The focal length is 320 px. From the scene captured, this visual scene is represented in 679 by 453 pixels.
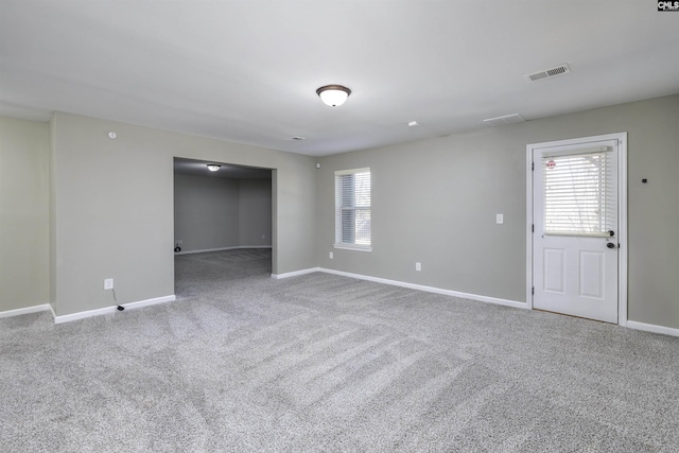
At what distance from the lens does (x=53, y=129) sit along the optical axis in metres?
3.71

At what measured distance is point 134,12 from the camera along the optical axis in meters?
1.84

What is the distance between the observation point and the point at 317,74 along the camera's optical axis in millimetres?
2678

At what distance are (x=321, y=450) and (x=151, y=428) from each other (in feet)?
3.35

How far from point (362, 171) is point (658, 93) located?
3852mm

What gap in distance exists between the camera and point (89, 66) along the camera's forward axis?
8.25ft

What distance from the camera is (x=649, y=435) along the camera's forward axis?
181cm

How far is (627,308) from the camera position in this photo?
3469 mm

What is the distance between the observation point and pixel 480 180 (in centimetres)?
448

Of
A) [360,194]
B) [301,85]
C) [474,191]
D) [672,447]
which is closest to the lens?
[672,447]

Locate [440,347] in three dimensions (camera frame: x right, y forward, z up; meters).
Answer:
(0.93, 2.97, -1.11)

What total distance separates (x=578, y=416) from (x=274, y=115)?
3.78 m

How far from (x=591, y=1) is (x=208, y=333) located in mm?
3933

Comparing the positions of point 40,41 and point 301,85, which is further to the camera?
point 301,85

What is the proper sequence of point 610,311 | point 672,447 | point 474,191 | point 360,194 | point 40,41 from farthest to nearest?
point 360,194
point 474,191
point 610,311
point 40,41
point 672,447

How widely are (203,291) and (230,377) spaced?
296 centimetres

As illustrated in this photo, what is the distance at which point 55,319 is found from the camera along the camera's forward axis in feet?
12.0

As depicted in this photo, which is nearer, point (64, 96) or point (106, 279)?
point (64, 96)

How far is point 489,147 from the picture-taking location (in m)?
4.37

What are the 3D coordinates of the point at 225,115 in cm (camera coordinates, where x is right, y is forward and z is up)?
(-133, 377, 130)

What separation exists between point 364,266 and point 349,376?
351 cm

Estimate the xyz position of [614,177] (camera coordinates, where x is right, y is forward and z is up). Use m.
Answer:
(2.99, 3.51, 0.53)

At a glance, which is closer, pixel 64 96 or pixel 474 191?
pixel 64 96
